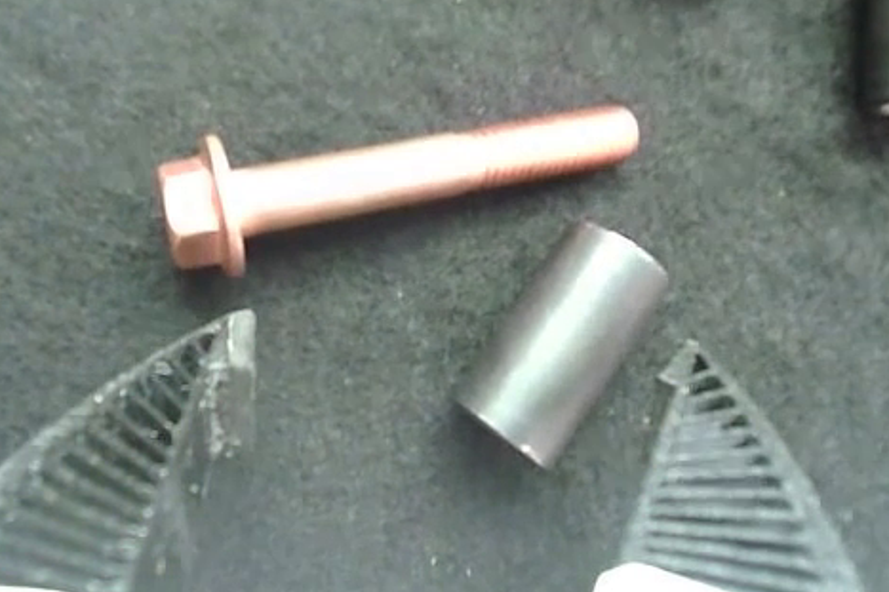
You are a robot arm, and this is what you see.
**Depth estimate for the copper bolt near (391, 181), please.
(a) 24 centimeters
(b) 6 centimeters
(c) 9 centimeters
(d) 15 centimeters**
d

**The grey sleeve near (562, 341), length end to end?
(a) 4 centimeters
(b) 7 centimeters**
a

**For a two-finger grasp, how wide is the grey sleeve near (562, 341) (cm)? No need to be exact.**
2 centimeters

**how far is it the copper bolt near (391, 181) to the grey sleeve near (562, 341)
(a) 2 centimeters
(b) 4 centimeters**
b

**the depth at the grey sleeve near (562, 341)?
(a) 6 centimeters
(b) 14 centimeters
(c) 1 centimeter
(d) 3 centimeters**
b

